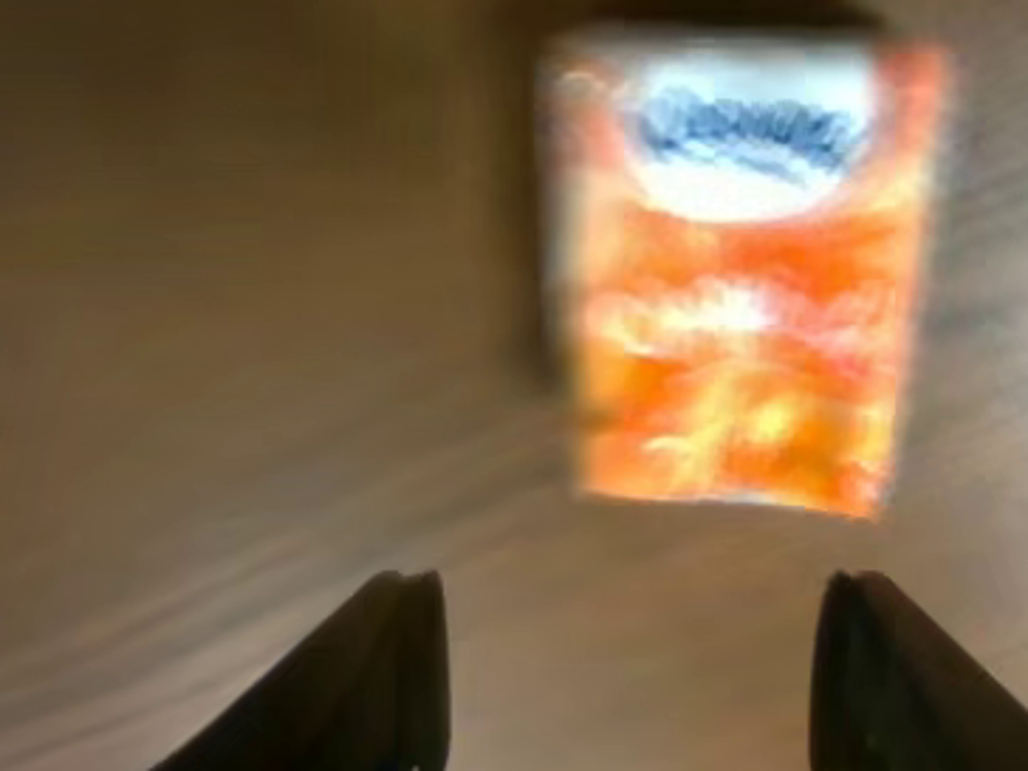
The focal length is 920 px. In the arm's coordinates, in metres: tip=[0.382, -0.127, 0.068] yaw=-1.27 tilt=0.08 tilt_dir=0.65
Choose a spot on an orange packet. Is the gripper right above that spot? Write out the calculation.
Orange packet: pixel (741, 145)
Spot straight below the gripper: (626, 386)
Error right in the image ≈ 0.016 m
Error up in the image ≈ 0.039 m
Image right, in the arm's axes = (cos(yaw), sin(yaw)) = (cos(-1.27), sin(-1.27)) = (0.296, -0.955)
Image up, in the arm's axes = (-sin(yaw), cos(yaw)) = (0.955, 0.296)
Move = error right × image right + error up × image up = 0.016 × (0.296, -0.955) + 0.039 × (0.955, 0.296) = (0.042, -0.004) m
New position = tip + move = (0.382, -0.127) + (0.042, -0.004) = (0.424, -0.131) m
Length of the move = √(0.042² + (-0.004)²) = 0.042 m
Lined up (within 0.02 m)? 0.042 ≥ 0.02, so no
